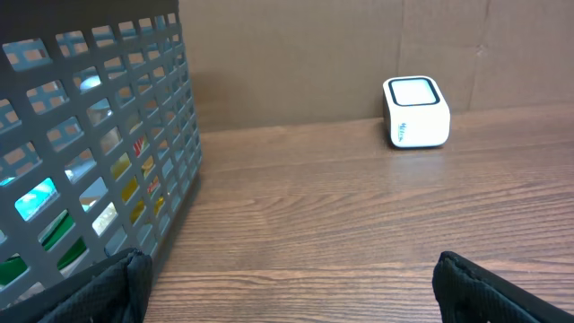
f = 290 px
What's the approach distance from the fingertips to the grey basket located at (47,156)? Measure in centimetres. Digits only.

7.4

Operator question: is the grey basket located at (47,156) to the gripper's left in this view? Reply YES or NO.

YES

